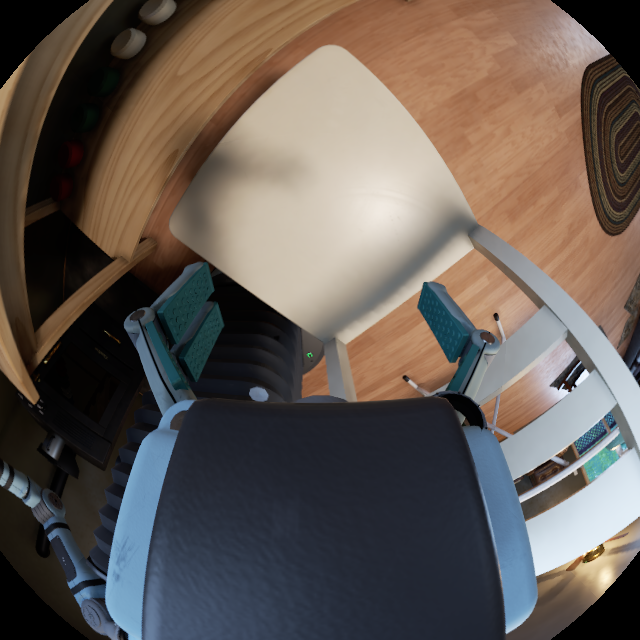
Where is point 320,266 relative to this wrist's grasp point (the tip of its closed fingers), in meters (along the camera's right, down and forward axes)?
(0.002, -0.077, 0.270)

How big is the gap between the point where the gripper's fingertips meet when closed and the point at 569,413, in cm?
29.2

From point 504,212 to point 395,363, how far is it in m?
0.931

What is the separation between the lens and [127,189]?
481 mm

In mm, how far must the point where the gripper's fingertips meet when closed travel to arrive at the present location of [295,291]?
306

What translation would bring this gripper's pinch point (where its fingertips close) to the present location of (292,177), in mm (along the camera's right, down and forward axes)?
(-40, -198, 178)

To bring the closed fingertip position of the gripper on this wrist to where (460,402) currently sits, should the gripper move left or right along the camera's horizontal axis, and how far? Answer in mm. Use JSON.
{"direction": "right", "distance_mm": 35}

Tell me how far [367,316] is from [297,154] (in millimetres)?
322

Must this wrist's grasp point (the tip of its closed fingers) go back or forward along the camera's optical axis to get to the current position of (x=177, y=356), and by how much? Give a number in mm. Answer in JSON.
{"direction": "back", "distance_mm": 31}

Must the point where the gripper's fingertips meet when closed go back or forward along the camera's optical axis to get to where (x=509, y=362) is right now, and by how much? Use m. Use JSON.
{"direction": "forward", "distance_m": 0.095}

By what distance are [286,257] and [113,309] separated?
4.007ft

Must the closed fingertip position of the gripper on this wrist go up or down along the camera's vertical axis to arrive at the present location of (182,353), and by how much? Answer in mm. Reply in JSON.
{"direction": "down", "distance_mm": 31}

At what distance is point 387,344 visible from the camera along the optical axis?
1.138m

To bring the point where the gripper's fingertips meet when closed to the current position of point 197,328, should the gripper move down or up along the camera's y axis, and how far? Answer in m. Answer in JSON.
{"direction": "down", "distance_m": 0.019}

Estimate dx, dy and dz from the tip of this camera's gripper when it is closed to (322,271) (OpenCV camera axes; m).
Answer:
(0.005, -0.070, 0.276)

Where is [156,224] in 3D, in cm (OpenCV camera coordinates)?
(-65.7, -38.4, 74.4)

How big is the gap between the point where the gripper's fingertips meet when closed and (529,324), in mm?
286

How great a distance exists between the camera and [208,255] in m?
0.382

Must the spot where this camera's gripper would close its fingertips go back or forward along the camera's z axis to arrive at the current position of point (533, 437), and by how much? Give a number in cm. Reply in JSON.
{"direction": "forward", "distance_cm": 3.1}

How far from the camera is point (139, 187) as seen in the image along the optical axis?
486 millimetres
